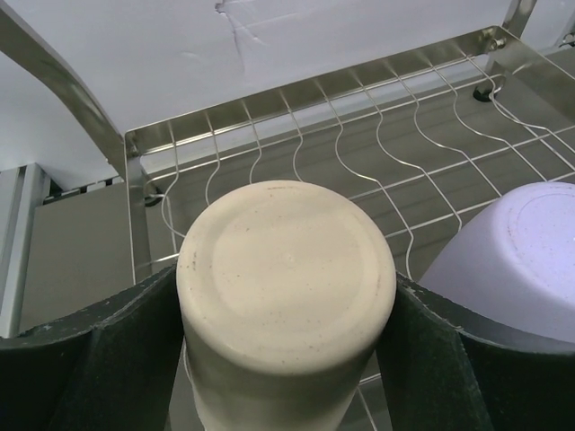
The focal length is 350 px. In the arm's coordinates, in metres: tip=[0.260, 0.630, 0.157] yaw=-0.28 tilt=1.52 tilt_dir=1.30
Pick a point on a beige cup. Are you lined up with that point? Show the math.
Beige cup: at (286, 238)
Where the gripper would land if lowered vertically: (278, 266)
Gap right in the image ≈ 0.006 m
Gap up in the image ≈ -0.015 m (measured in the arm's xy plane; from this camera angle, the point appears above the landing spot)
Image right, in the arm's axes = (cos(yaw), sin(yaw)) = (cos(-0.28), sin(-0.28)) = (0.961, -0.276)
Image up, in the arm's axes = (-sin(yaw), cos(yaw)) = (0.276, 0.961)
Move = gap right × image right + gap up × image up = 0.006 × (0.961, -0.276) + (-0.015) × (0.276, 0.961) = (0.002, -0.016) m
New position = tip + move = (0.260, 0.630) + (0.002, -0.016) = (0.262, 0.614) m
Length of the move = √(0.002² + (-0.016)²) = 0.016 m
Lined up (within 0.02 m)? 0.016 < 0.02, so yes
